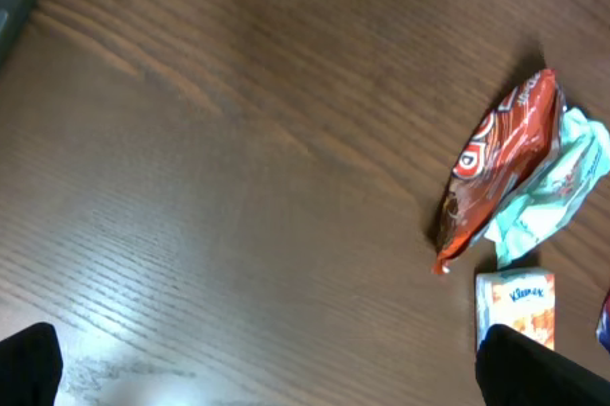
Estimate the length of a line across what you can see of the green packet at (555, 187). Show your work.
Physical span: about 12.5 cm
Edges: (500, 267), (600, 124)
Span in the image = sqrt((600 - 500)^2 + (267 - 124)^2) = 174 px
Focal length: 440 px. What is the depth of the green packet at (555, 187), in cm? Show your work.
Distance = focal length * physical span / span in the image = 440 * 12.5 / 174 = 31.6 cm
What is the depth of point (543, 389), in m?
0.074
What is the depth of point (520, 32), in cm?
33.3
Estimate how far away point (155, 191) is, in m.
0.311
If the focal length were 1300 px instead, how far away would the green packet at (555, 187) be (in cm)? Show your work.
Distance = focal length * physical span / span in the image = 1300 * 12.5 / 174 = 93.4 cm
